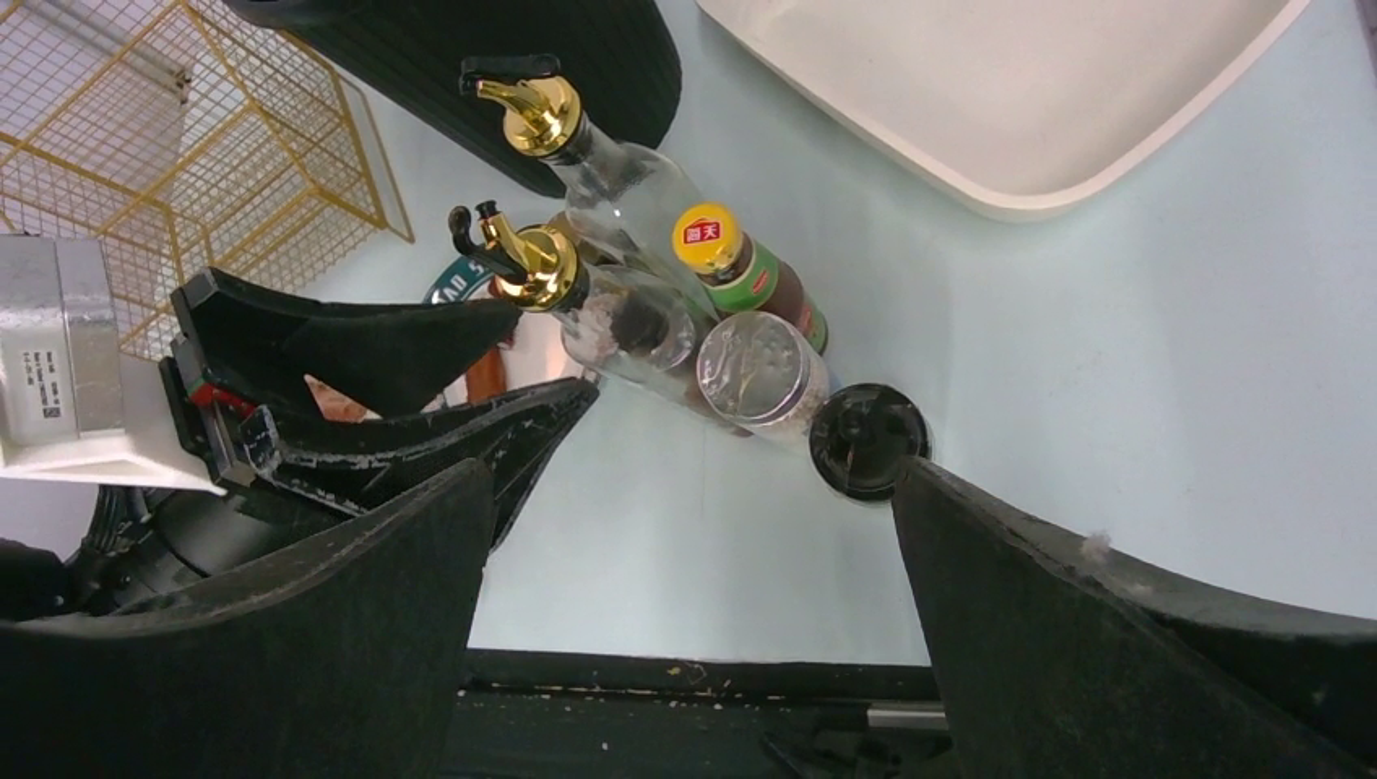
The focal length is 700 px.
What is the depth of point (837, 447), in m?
0.364
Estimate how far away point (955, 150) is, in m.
0.487
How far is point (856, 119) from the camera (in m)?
0.433
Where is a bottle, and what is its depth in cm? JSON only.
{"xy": [752, 283], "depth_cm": 36.4}
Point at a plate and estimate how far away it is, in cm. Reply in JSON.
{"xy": [1020, 96], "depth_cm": 47.9}
